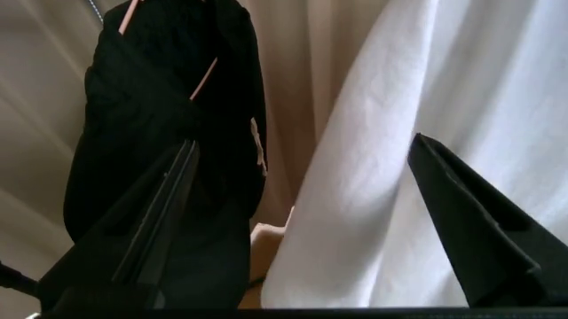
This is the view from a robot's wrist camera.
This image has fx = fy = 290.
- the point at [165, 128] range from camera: 11.2 inches
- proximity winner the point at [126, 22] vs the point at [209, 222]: The point at [126, 22]
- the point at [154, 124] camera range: 10.9 inches
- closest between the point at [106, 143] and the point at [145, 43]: The point at [106, 143]
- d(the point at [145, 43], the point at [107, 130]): 4.8 inches
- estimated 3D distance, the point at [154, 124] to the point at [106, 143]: 1.8 inches
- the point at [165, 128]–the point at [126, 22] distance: 4.4 inches
